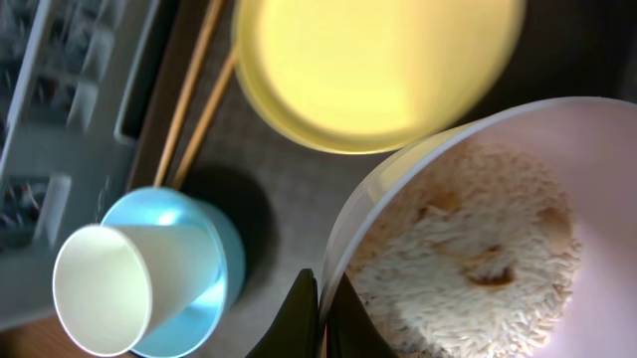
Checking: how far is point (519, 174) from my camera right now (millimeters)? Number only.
121
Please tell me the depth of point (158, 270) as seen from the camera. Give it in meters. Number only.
0.184
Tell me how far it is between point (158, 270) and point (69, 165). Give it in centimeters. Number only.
12.5
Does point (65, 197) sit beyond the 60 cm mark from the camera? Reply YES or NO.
NO
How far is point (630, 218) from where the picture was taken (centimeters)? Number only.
11.3
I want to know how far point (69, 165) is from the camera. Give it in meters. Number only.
0.238
